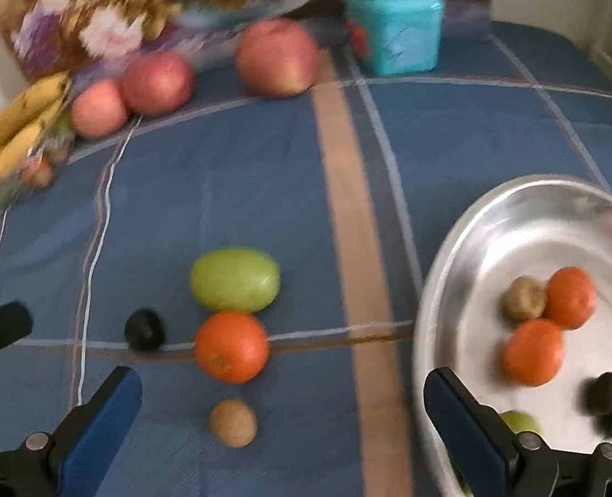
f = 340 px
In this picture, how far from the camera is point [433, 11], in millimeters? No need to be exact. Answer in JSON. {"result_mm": 228}
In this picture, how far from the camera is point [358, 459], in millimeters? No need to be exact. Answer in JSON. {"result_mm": 149}
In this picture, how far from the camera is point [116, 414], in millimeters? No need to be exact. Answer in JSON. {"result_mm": 77}
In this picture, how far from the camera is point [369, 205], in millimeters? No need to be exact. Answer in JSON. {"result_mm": 216}
